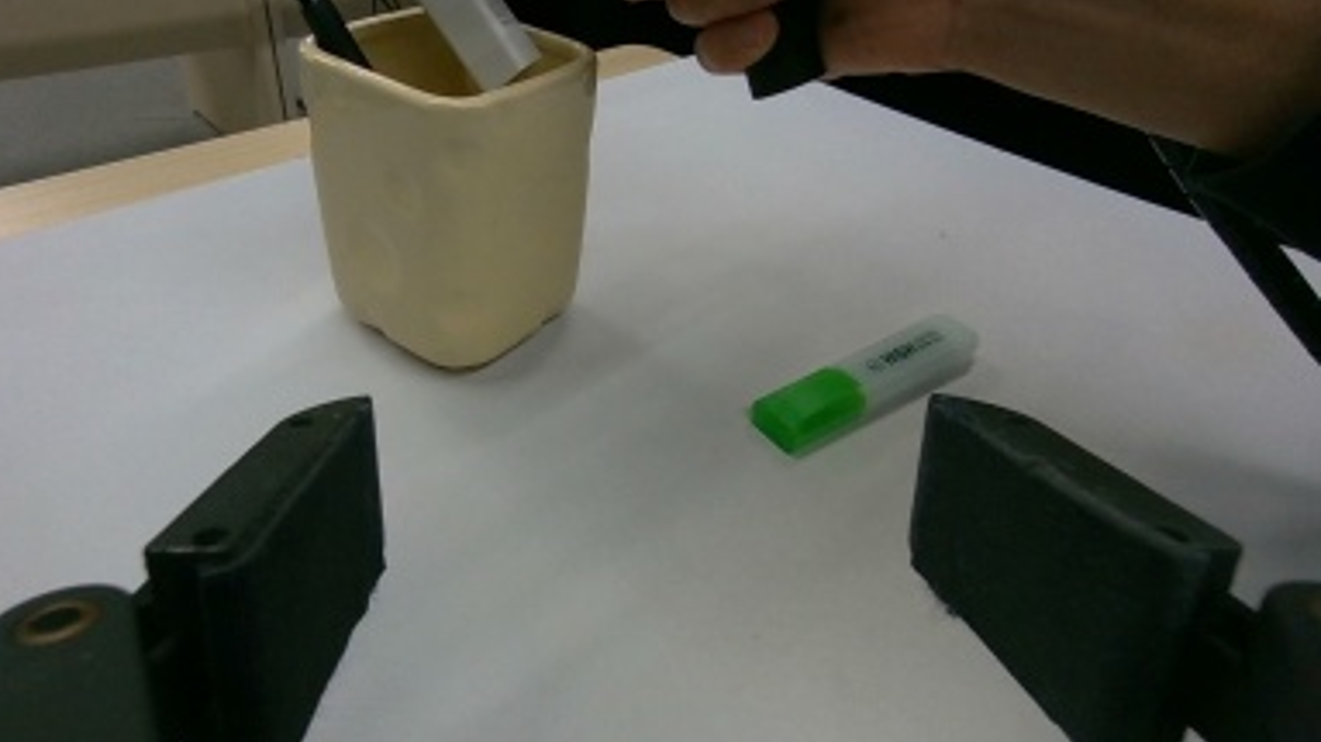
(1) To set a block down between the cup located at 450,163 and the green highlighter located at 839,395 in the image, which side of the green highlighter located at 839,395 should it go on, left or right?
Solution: Left.
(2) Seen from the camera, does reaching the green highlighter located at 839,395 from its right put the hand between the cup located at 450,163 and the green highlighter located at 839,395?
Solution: No.
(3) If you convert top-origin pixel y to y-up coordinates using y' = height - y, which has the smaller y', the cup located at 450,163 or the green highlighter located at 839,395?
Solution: The green highlighter.
